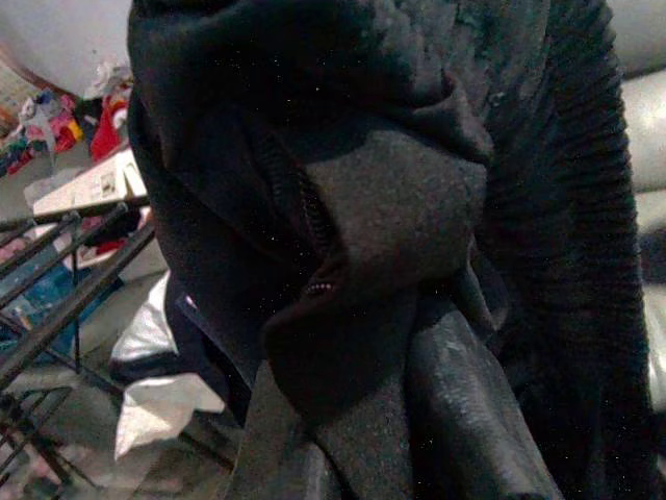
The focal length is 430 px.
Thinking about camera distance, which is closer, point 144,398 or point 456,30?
point 456,30

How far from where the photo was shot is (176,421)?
524 mm

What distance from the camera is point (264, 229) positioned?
7.8 cm

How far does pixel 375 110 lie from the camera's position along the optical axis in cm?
6.2

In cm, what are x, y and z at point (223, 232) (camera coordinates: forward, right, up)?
(8.8, -2.4, 0.3)

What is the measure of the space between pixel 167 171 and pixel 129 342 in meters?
0.492

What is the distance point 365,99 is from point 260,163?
20 millimetres

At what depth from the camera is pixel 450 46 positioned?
70mm

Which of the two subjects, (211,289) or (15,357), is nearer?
(211,289)

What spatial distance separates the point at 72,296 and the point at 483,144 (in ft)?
1.284

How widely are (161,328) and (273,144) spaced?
492mm

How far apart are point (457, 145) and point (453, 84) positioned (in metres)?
0.010

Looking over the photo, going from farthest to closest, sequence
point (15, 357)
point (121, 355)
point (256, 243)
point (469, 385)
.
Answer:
point (121, 355) > point (15, 357) > point (256, 243) > point (469, 385)

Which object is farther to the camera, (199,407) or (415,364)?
(199,407)

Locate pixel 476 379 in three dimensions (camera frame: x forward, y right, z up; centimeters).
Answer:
(5.8, 1.9, -1.8)

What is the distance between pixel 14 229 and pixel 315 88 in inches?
27.57

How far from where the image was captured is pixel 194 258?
3.64 inches

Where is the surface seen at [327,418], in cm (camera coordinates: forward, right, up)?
(5.6, -0.1, -2.3)

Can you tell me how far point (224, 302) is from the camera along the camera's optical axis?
9.6cm

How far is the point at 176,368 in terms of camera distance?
503 mm

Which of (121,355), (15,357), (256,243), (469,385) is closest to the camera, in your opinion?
(469,385)

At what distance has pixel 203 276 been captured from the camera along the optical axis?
9.4 centimetres

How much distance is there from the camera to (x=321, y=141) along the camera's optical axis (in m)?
0.061
